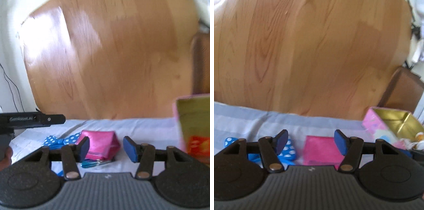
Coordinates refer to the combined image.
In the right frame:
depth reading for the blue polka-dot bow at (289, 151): 22.6 centimetres
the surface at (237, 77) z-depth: 26.5 centimetres
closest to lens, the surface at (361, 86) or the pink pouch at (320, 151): the pink pouch at (320, 151)
